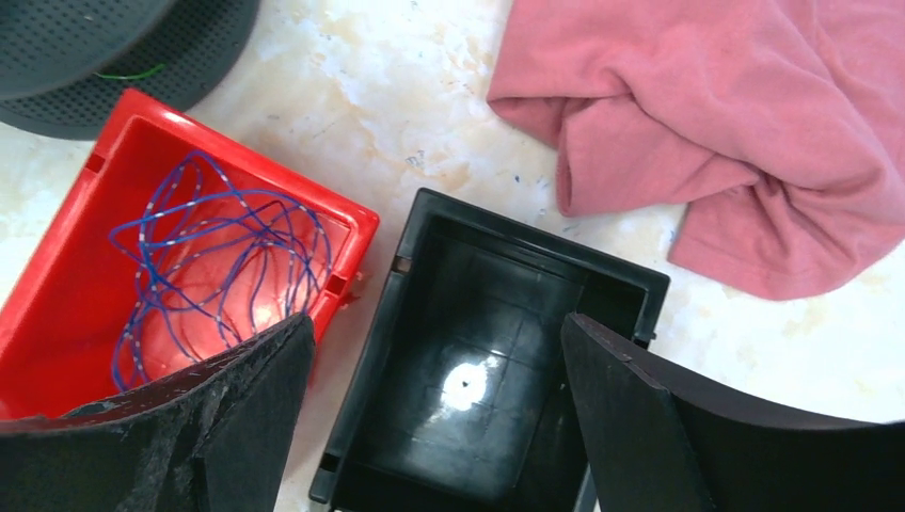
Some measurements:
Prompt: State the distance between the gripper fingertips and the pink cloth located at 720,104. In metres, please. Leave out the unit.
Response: 0.189

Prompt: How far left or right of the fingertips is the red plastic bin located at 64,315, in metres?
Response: left by 0.173

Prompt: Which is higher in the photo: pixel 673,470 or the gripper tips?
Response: The gripper tips.

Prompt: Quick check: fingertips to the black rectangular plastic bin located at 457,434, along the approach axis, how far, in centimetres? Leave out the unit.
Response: 1.7

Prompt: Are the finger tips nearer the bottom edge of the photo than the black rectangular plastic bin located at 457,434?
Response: No.

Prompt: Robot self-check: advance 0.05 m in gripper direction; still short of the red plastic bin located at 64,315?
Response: No.

